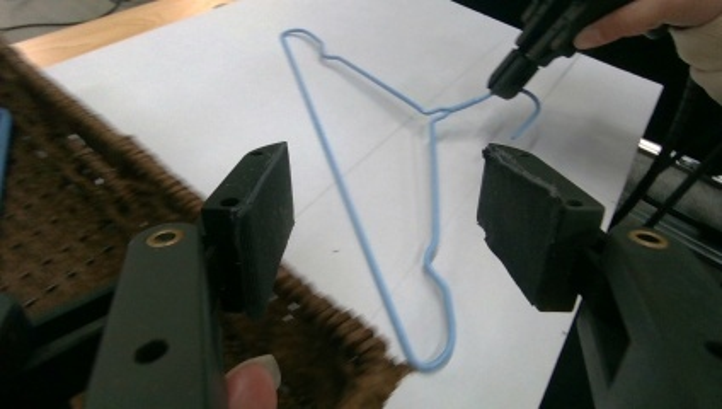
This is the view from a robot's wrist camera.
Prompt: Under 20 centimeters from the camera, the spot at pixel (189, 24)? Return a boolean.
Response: False

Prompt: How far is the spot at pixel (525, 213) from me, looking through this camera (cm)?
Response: Its depth is about 9.0 centimeters.

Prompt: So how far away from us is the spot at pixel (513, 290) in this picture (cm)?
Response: That's 26.4 centimeters.

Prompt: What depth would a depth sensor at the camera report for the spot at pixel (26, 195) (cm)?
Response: Roughly 25.9 centimeters from the viewpoint.

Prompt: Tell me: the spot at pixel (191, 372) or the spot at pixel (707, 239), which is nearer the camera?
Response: The spot at pixel (191, 372) is nearer.

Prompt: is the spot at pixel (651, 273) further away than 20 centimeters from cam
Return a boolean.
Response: False

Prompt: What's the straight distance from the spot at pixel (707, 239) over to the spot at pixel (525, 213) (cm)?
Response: I get 134.9 centimeters.

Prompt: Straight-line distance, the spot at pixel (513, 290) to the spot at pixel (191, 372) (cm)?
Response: That's roughly 25.5 centimeters.

